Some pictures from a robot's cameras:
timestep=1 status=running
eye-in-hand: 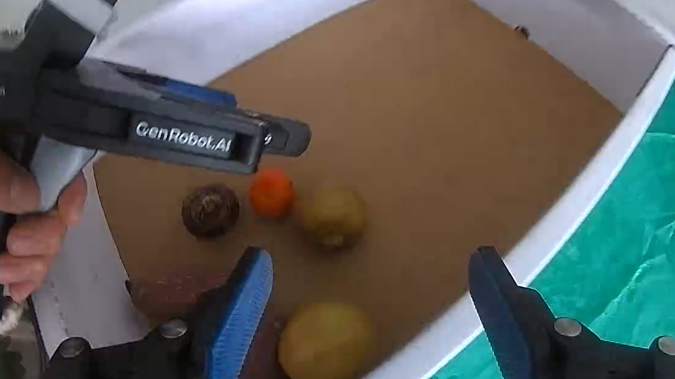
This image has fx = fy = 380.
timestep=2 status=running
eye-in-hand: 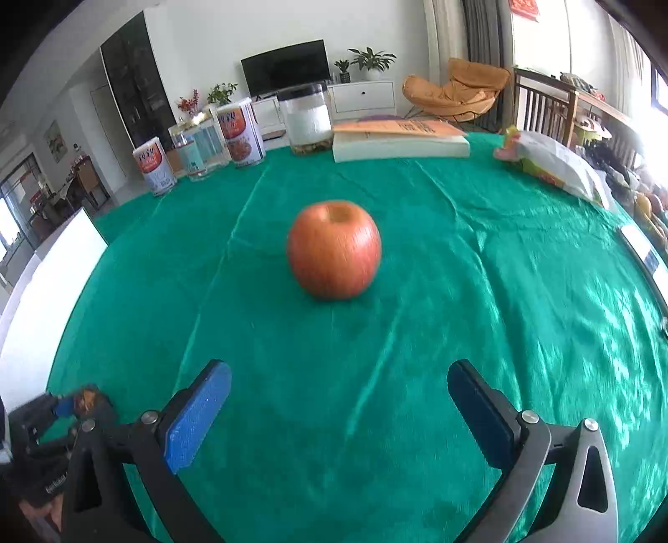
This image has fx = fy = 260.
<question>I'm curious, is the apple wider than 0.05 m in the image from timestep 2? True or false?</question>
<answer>true</answer>
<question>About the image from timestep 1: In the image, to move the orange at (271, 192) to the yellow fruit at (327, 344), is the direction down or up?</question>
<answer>down</answer>
